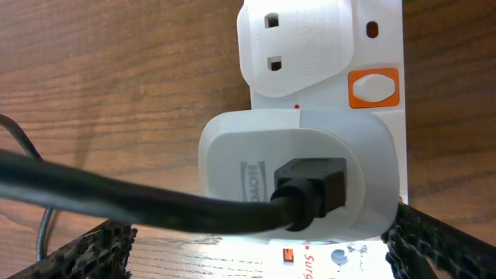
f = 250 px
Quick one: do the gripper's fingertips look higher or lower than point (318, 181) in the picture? lower
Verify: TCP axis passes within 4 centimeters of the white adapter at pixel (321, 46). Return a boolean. false
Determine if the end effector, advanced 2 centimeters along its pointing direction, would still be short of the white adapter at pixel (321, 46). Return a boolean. true
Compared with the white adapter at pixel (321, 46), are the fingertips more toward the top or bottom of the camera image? bottom
